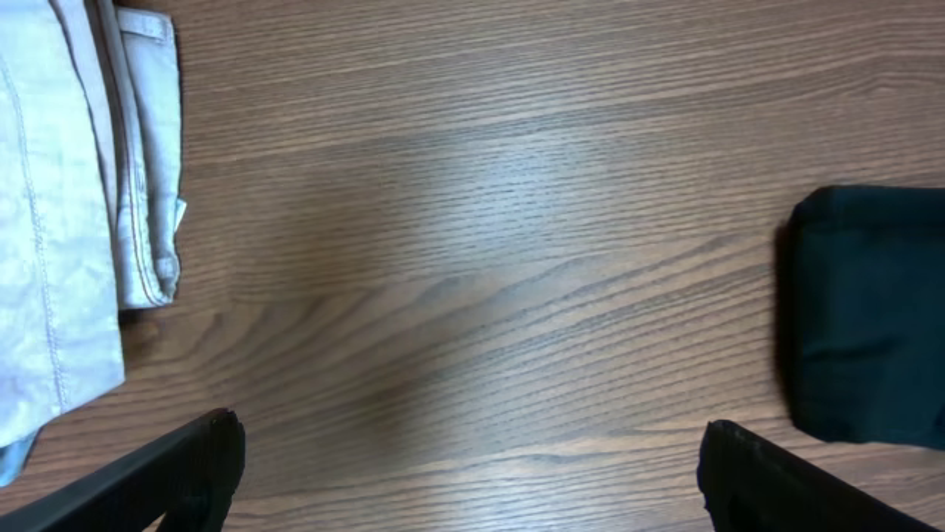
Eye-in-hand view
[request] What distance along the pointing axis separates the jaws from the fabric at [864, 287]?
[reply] 20cm.
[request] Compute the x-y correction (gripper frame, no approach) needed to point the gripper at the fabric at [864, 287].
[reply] Right: 25cm, down: 7cm.
